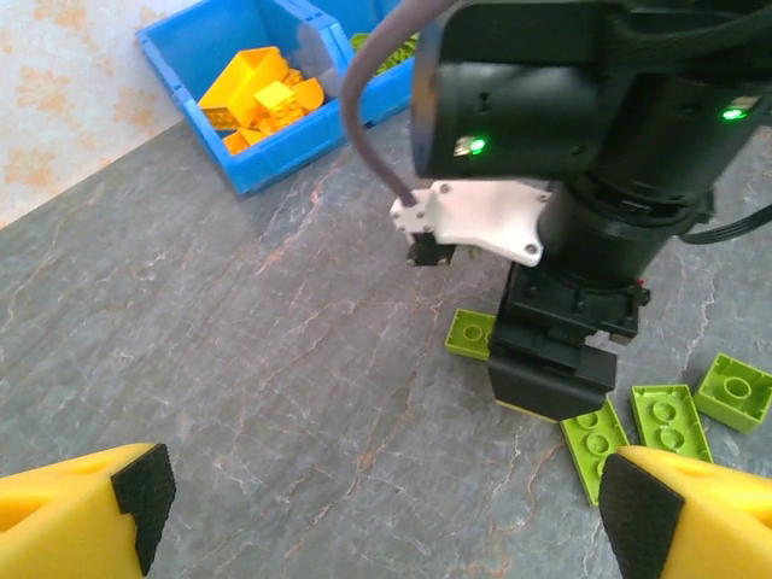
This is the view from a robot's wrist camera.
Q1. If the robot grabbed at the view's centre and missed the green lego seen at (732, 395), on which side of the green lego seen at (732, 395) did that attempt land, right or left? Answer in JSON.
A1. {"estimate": "left"}

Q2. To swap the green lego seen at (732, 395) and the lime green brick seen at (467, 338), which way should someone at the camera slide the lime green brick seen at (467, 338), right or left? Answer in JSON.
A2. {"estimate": "right"}

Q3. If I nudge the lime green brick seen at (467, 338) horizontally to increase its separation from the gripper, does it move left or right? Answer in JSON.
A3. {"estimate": "right"}

